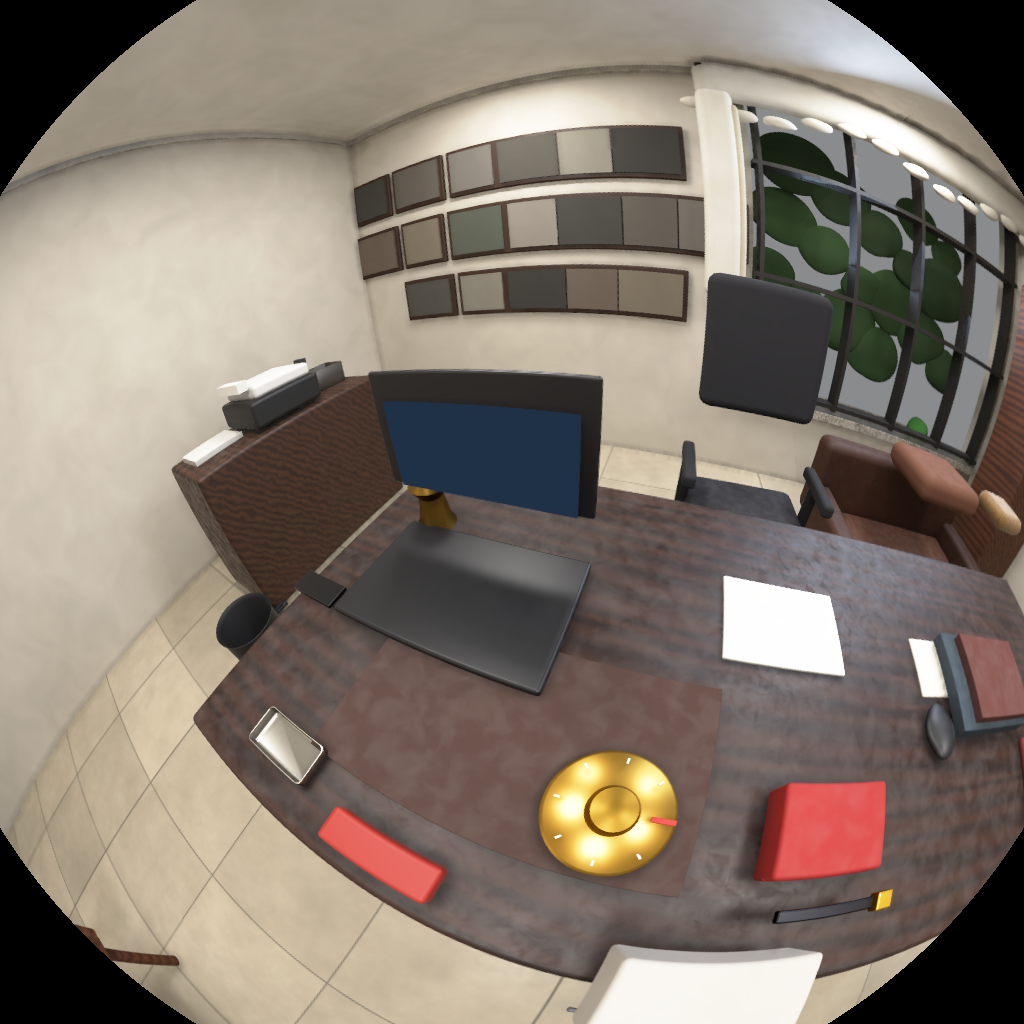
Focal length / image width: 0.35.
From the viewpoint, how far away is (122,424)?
1.188 m

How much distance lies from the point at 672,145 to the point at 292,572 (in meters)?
3.406

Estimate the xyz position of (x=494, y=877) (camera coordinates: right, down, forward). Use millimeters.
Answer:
(-22, 451, 285)

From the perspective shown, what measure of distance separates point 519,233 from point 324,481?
6.861ft

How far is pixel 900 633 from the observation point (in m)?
0.428

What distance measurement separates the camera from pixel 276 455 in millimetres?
1491

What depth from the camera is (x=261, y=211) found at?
4.978ft

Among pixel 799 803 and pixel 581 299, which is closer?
pixel 799 803

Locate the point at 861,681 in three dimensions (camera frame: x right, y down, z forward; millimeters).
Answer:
(644, 312, 391)

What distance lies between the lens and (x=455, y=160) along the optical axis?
69.08 inches

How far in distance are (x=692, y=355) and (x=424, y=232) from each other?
2240mm

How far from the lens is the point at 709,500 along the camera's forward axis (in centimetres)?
125.5

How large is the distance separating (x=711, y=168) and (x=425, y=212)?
2.109 m

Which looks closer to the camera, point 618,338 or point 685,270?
point 685,270

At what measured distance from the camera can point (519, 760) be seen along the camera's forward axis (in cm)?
41.8

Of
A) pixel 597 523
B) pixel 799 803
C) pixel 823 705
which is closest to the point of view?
pixel 799 803

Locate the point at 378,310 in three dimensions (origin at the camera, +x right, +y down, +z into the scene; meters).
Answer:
(-1.238, -1.869, 2.851)

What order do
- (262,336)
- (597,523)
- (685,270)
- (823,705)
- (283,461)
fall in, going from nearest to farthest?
1. (823,705)
2. (597,523)
3. (283,461)
4. (685,270)
5. (262,336)

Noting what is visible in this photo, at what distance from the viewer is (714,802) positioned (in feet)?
1.067

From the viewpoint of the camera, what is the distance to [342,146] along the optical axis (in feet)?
5.792

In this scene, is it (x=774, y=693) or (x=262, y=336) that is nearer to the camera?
(x=774, y=693)

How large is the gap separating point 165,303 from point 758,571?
3.046m

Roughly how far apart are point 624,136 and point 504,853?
3048mm
